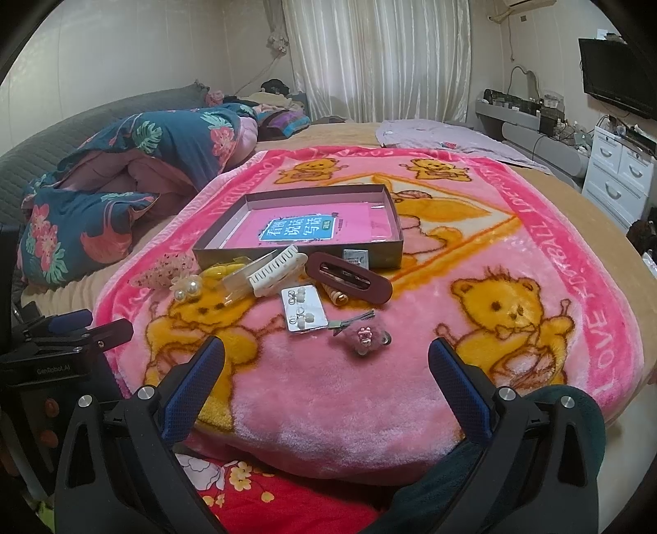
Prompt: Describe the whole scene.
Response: A bed in a bedroom is covered with a pink blanket printed with yellow teddy bears, and a shallow box and several small accessories lie on it. Crumpled bedding is piled on the left, while a curtain, white drawers and a wall-mounted screen are in the background. Black gripper parts with blue pads show at the bottom.

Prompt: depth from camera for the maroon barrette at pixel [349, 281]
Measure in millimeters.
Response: 282 mm

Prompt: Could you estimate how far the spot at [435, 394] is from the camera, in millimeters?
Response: 196 mm

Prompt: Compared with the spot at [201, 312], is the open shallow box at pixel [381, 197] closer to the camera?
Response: no

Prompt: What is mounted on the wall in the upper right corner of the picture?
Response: It is a black flat-screen television.

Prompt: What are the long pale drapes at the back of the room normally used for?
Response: Covering a window

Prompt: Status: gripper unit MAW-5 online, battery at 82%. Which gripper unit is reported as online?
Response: MAW-5

